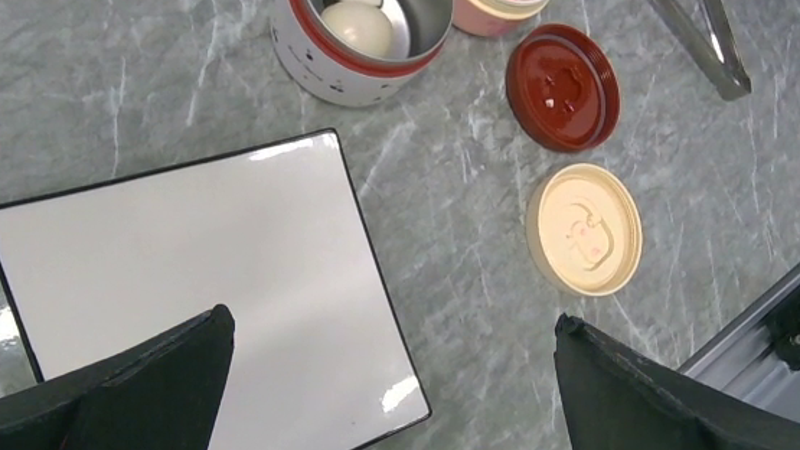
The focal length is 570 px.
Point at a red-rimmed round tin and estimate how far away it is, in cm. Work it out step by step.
Location: (294, 39)
Edge pixels: (276, 7), (451, 7)
Span in pixels = 451 - 276 = 175 px
Real span ≈ 12.1 cm
Depth = focal length * real span / span in pixels = 570 * 12.1 / 175 = 39.4 cm
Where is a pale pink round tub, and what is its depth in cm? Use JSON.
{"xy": [474, 15], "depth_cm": 45.1}
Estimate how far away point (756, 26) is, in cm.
66.9
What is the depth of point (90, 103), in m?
0.35
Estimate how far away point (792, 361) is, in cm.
60.2
